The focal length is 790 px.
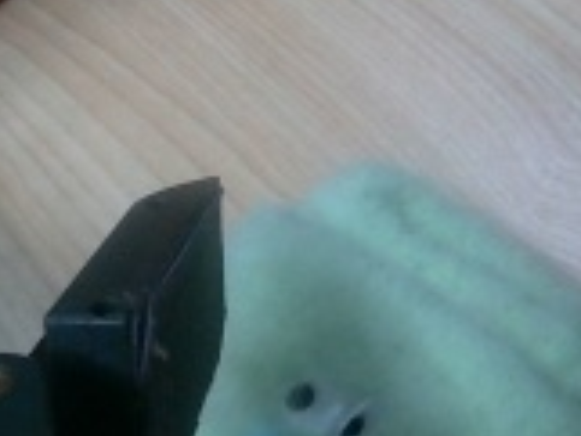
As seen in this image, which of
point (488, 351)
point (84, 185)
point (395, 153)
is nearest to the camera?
point (488, 351)

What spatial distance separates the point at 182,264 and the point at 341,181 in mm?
95

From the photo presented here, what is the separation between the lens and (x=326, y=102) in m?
0.195

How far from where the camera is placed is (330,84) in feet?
0.646

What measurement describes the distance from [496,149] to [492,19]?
3.8cm

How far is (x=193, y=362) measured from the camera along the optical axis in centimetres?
9.0

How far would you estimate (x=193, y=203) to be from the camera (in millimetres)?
97

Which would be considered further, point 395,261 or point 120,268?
point 395,261

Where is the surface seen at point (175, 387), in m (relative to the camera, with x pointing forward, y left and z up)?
(0.082, 0.012, -0.017)

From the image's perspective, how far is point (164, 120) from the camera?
0.208m

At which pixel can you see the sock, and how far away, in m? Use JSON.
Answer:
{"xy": [434, 369], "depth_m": 0.133}

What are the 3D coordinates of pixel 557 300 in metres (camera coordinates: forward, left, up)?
(0.138, -0.048, -0.015)

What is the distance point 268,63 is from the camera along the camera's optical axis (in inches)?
8.14

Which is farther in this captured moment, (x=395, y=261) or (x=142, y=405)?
(x=395, y=261)

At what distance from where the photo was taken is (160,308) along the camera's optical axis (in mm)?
77

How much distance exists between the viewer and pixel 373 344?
13.9 cm

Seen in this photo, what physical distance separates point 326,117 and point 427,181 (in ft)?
0.108
